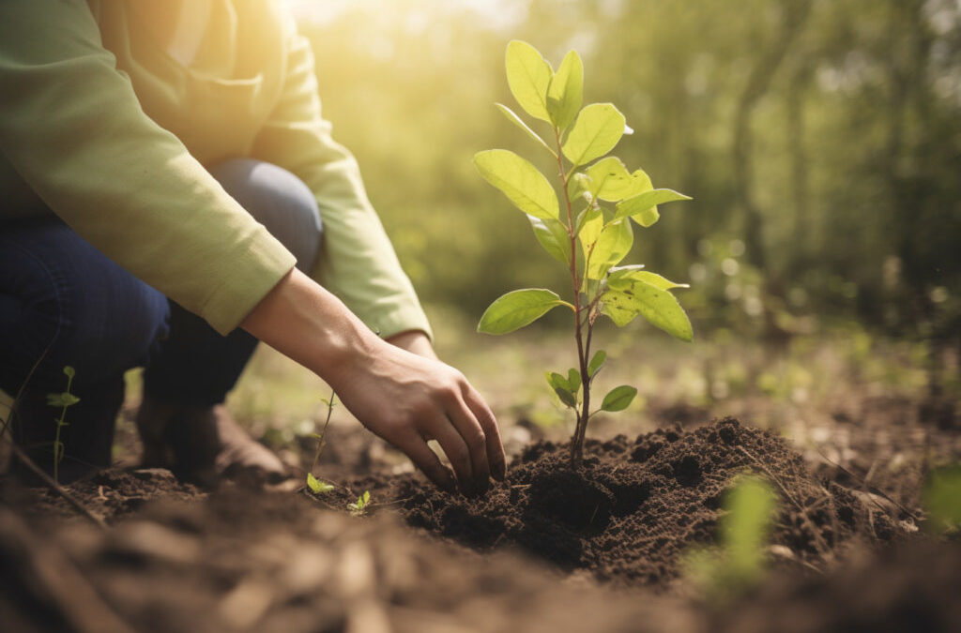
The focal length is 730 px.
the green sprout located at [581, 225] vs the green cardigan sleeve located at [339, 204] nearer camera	the green sprout
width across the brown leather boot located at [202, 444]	9.1 centimetres
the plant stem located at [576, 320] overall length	27.6 centimetres
